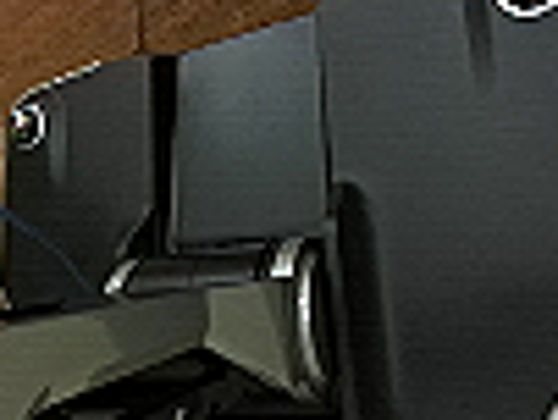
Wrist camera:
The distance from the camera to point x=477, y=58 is 41 centimetres.
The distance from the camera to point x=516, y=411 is 36 centimetres.
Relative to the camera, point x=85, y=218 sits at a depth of 54 centimetres.
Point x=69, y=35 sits 77 centimetres from the camera.
